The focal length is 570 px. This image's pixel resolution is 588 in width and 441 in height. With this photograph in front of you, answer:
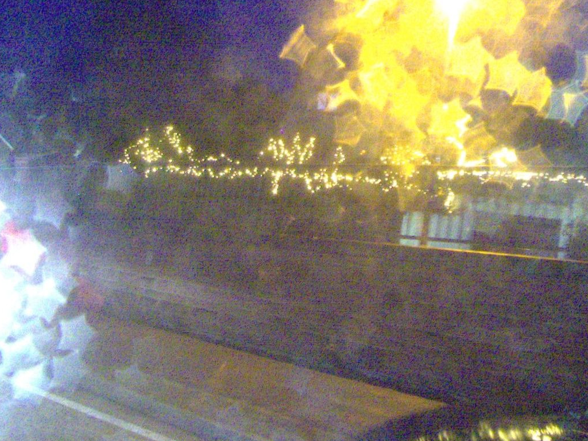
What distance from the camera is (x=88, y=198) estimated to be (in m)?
11.0

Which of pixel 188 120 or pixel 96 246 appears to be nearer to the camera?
pixel 96 246

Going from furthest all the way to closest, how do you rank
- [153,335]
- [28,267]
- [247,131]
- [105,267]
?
[247,131] > [28,267] > [105,267] > [153,335]

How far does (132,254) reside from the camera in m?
9.48

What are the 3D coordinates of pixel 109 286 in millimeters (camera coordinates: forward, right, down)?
(9763, -3206, 1109)

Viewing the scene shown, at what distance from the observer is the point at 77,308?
9.97 metres

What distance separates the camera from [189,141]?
2101 centimetres

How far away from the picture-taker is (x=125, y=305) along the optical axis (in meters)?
9.31

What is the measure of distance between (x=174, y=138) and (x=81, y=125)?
23.2 meters

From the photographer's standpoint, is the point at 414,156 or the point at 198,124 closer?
the point at 414,156

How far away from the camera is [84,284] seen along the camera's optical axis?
10.3 meters

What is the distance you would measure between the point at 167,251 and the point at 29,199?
491 cm

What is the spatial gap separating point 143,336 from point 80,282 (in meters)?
2.26

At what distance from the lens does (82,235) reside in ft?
34.1

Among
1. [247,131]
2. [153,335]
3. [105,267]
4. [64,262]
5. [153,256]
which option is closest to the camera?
[153,335]

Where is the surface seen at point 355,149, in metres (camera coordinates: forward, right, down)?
(24.67, 2.63, -2.92)

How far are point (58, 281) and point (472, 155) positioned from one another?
1954 centimetres

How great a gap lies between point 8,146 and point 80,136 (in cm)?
2240

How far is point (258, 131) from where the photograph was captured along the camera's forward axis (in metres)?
32.8

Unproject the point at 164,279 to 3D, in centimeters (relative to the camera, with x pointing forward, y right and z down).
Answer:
(898, -208, 92)

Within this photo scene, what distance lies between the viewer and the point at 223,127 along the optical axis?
2130cm

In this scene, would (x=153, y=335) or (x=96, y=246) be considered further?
(x=96, y=246)

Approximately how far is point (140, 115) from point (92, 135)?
4.78 m
